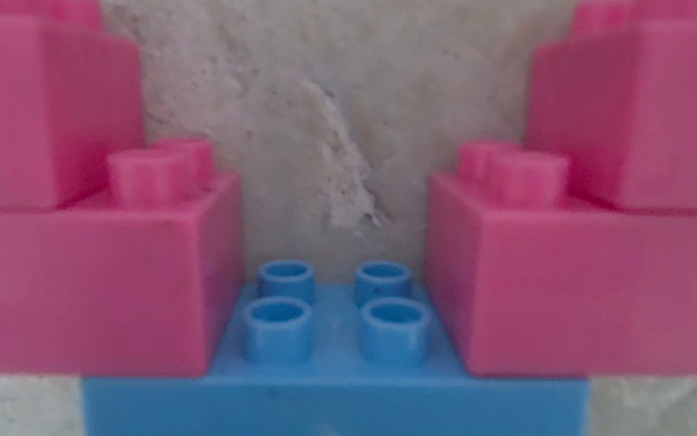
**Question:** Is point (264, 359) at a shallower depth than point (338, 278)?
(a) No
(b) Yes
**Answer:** (b) Yes

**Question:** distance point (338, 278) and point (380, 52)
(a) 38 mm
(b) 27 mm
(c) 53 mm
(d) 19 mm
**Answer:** (a) 38 mm

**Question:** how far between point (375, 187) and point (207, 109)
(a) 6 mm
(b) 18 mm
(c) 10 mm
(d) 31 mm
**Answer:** (d) 31 mm

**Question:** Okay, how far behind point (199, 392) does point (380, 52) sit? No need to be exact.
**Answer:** 23 mm

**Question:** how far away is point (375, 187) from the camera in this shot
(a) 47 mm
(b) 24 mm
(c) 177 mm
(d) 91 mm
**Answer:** (d) 91 mm

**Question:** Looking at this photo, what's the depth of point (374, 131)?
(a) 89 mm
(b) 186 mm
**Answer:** (a) 89 mm

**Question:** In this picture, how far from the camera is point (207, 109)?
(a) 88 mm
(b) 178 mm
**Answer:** (a) 88 mm

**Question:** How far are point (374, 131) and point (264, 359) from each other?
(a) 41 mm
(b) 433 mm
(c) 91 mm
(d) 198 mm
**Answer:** (a) 41 mm

